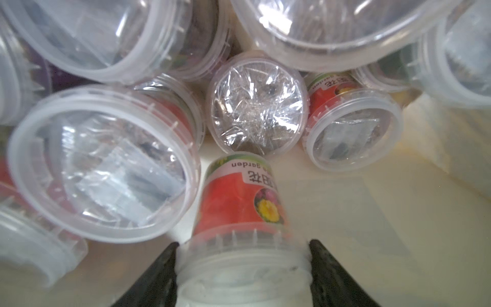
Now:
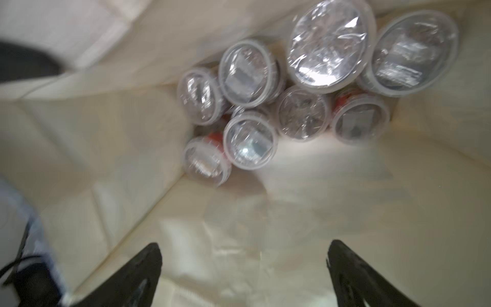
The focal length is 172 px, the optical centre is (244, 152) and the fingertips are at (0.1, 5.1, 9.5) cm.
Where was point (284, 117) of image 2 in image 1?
[225, 115]
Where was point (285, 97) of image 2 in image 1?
[227, 74]
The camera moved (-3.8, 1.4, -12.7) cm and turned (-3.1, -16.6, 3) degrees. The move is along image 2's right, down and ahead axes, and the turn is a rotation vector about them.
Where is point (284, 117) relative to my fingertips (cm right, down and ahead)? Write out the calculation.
Match in image 1: (225, 115)
Lens distortion: small, but non-square pixels can throw off triangulation
Estimated depth ≈ 26.0 cm
Right of the camera ≈ 6.2 cm
Down from the camera ≈ -5.0 cm
Offset = (right, down, depth) - fingertips = (6.2, -5.0, 26.0) - (0.1, 5.1, 9.5) = (6.1, -10.1, 16.5) cm
Between the fingers? no
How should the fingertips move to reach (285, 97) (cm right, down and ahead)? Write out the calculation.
Match in image 1: (227, 74)
Lens distortion: small
Without the rotation = (227, 74) rotated by (3.1, 16.6, -3) degrees = (273, 61)
Shift in y = 61 - 97 = -36 px
Pixels from centre = 61 - 152 = -91 px
Depth = (focal length * move down - pixels from centre * move ahead) / shift = (172 * 1.4 - (-91) * (-12.7)) / (-36) = (240.8 - 1155.7) / (-36) = -914.9 / (-36) = 25.4 cm
Right of the camera ≈ 6.1 cm
Down from the camera ≈ -7.6 cm
Offset = (right, down, depth) - fingertips = (6.1, -7.6, 25.4) - (0.1, 5.1, 9.5) = (6.0, -12.7, 15.9) cm
Between the fingers? no
